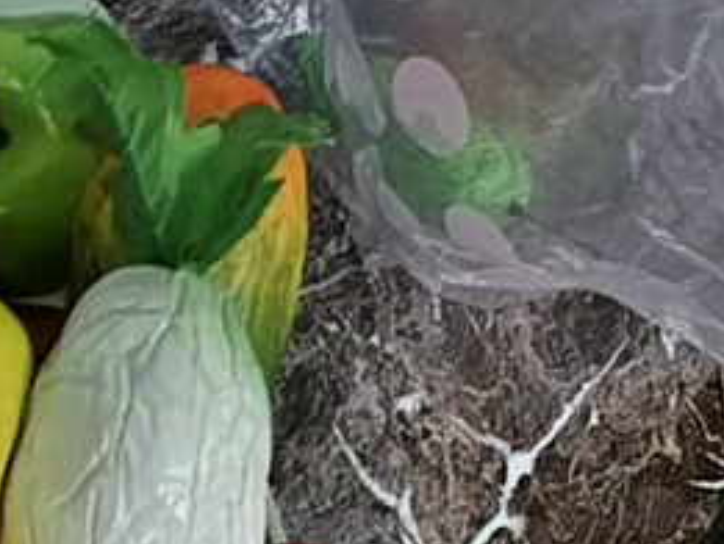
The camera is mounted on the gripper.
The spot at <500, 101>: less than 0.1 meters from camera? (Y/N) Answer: N
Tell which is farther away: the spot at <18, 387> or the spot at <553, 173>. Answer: It would be the spot at <553, 173>.
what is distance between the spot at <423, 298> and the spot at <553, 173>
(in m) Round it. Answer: Just about 0.21 meters.
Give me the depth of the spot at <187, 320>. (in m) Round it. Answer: 0.17 meters, roughly.
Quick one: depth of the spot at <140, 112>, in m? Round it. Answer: About 0.18 meters from the camera.
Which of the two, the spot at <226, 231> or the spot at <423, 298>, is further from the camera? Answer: The spot at <423, 298>, I'd say.
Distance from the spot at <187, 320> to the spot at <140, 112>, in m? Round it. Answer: ~0.04 meters
